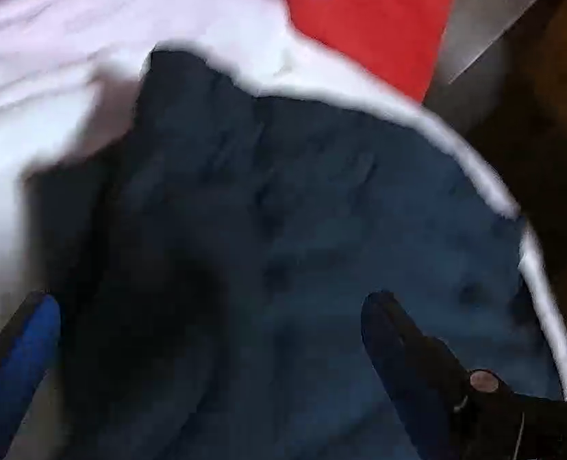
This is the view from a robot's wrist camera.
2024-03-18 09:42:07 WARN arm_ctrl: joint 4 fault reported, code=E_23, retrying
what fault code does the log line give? E_23
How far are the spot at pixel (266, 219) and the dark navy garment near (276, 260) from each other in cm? 2.4 cm
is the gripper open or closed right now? it's open, with a wide gap between the two fingers.
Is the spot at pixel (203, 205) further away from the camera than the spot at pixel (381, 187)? no
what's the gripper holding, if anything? it doesn't seem to be holding anything, there's just dark fabric in view between and beyond its fingers.
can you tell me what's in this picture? a blurry close-up of rumpled dark navy fabric lying on something white, with a patch of red at the top and a gripper finger at each side.
